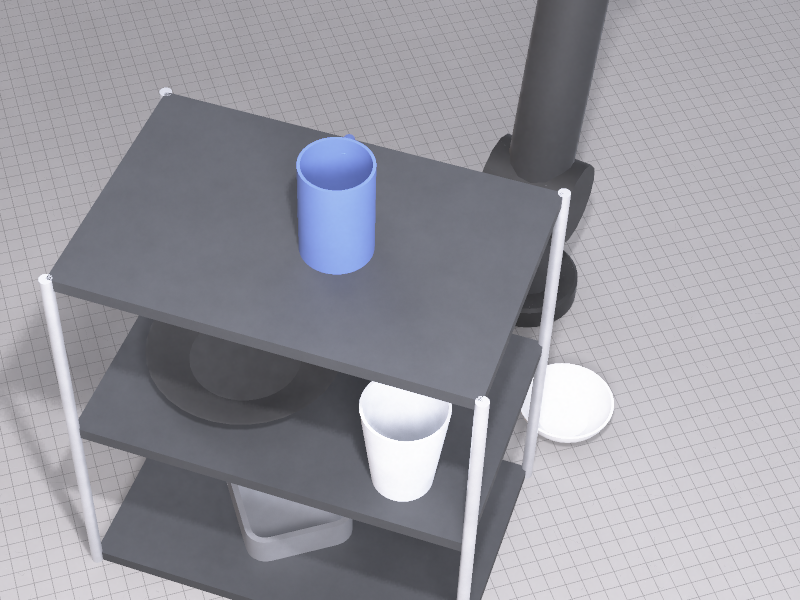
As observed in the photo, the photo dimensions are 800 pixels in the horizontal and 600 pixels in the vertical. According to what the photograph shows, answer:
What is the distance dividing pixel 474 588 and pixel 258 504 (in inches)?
10.41

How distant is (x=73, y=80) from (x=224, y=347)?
2.555 feet

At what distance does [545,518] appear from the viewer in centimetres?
201.1

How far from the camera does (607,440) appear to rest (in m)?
2.09

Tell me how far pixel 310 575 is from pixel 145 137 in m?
0.53

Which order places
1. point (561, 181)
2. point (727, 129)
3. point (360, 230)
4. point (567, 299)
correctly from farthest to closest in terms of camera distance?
point (727, 129) > point (567, 299) > point (561, 181) > point (360, 230)

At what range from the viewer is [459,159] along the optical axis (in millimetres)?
2397

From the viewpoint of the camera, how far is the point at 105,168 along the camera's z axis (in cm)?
236.8

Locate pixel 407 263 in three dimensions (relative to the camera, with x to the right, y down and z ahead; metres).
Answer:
(0.007, -0.034, 1.636)

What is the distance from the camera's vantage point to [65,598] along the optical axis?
192.5 cm

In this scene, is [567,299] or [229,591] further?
[567,299]

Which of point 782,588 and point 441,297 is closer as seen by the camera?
point 441,297

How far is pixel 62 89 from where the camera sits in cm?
247.0

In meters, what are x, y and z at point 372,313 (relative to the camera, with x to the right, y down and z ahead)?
(-0.025, 0.012, 1.595)

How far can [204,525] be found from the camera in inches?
77.78

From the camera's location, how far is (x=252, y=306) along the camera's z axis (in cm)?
159.7

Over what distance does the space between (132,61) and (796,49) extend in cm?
96.4
